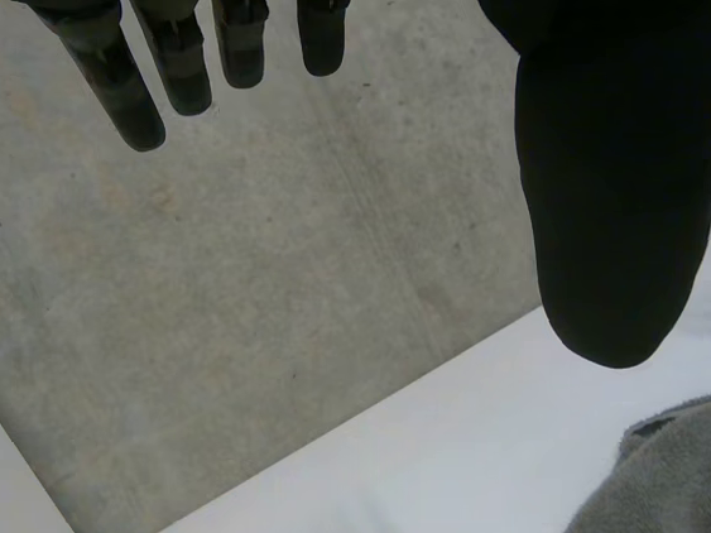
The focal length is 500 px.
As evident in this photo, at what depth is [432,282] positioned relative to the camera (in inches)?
29.77

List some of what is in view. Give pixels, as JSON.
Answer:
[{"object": "towel", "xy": [668, 486]}]

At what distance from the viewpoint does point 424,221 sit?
2.445 ft

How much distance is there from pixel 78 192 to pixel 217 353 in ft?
0.918

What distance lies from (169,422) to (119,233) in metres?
0.270

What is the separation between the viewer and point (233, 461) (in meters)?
0.706

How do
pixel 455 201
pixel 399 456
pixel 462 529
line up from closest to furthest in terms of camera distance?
1. pixel 462 529
2. pixel 399 456
3. pixel 455 201

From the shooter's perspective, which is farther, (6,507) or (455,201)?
(455,201)

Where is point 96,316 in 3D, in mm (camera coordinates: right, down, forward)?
(-344, 67, 647)

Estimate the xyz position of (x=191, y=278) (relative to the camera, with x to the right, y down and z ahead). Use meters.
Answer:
(-0.225, 0.016, 0.672)

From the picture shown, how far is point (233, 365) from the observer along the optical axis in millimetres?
695

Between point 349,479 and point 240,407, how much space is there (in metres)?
0.190

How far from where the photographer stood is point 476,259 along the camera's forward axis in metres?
0.771

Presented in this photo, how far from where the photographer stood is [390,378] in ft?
2.469

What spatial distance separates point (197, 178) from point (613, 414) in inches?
22.29

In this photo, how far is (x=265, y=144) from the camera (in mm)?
681

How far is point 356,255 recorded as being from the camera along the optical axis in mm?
725

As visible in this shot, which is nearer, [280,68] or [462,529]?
[462,529]
